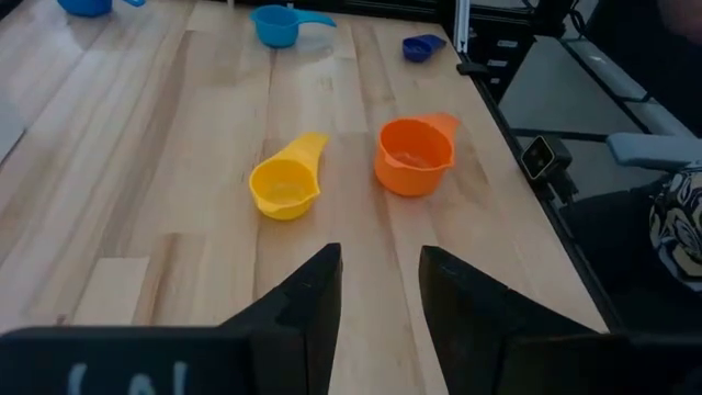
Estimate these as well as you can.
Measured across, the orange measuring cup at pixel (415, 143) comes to 86 millimetres.
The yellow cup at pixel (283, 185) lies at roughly 383 millimetres from the camera.
